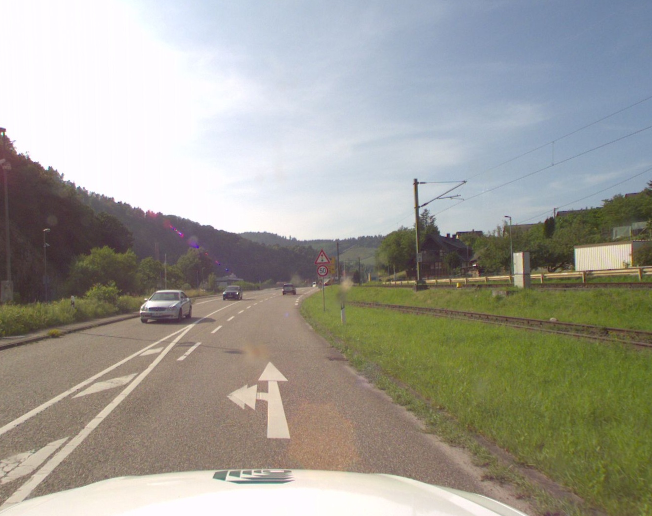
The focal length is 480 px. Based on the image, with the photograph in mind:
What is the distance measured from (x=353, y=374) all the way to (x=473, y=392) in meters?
2.62

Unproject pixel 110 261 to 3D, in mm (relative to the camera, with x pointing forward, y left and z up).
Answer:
(55145, 26458, -342)

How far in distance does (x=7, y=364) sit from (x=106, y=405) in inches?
170

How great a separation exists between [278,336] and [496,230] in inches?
2037

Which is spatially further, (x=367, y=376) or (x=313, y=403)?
(x=367, y=376)

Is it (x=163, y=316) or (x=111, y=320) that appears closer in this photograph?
(x=111, y=320)

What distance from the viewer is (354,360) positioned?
935 cm

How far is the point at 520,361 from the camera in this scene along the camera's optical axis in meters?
8.02

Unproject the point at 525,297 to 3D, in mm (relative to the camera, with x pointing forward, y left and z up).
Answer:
(20800, -7726, -1609)

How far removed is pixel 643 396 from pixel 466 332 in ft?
18.3

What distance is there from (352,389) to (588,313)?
38.3ft

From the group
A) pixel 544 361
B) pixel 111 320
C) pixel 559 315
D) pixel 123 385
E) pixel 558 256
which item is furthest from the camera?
pixel 558 256

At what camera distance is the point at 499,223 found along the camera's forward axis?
198 feet

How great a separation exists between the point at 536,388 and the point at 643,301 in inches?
439

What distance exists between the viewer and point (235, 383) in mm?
7069

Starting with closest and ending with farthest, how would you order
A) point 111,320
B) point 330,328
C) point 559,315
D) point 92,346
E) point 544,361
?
point 544,361
point 92,346
point 330,328
point 559,315
point 111,320

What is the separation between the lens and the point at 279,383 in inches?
282

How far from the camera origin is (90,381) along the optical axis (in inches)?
265

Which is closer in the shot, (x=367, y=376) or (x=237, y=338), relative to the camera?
(x=367, y=376)

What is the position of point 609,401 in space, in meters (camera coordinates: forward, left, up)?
(5.24, -2.74, -1.42)

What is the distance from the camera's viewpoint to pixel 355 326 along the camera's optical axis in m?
13.8

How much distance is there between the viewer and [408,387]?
662 cm

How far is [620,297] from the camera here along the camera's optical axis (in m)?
16.2
